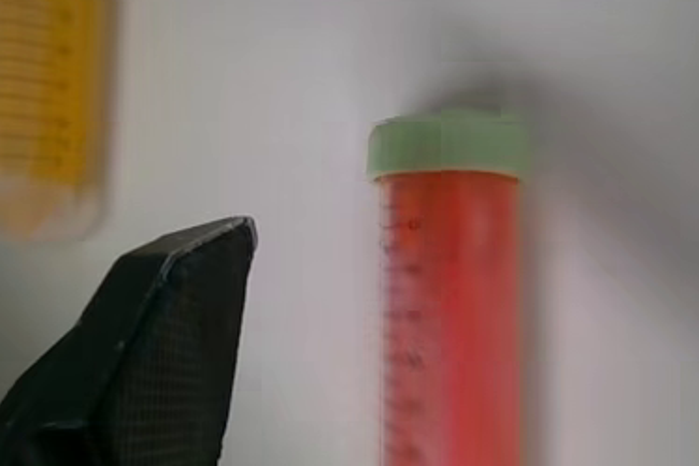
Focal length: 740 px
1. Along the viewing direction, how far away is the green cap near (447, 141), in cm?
15.1 centimetres
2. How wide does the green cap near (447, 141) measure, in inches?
0.5 inches
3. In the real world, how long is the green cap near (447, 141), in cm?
3.4 centimetres
